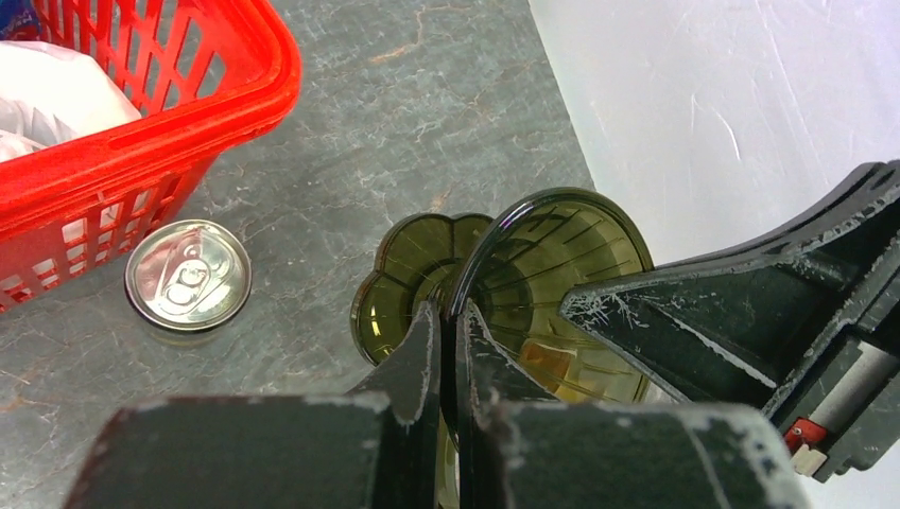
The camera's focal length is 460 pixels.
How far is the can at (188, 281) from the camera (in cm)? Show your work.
Real size ≈ 5.5 cm
Opposite edges: (188, 220), (188, 331)
Apparent size = 331 - 220 = 111 px
Depth = focal length * real size / apparent size = 460 * 5.5 / 111 = 22.8 cm
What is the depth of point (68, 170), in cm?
12.6
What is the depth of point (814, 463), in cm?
13.6
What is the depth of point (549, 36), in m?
0.672
